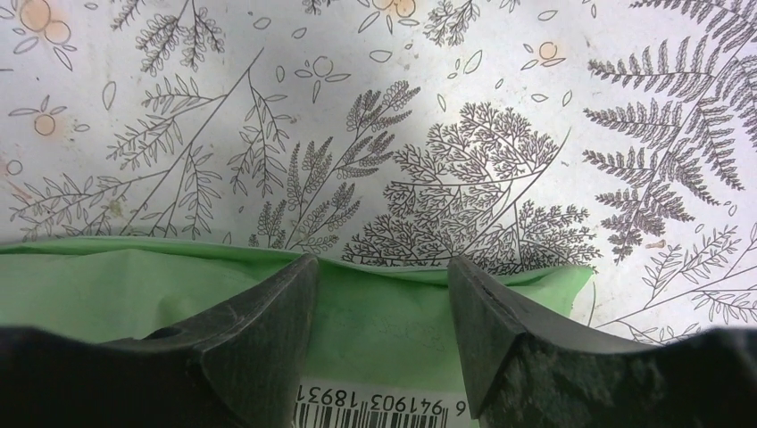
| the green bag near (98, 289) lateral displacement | left by 11.6 centimeters |
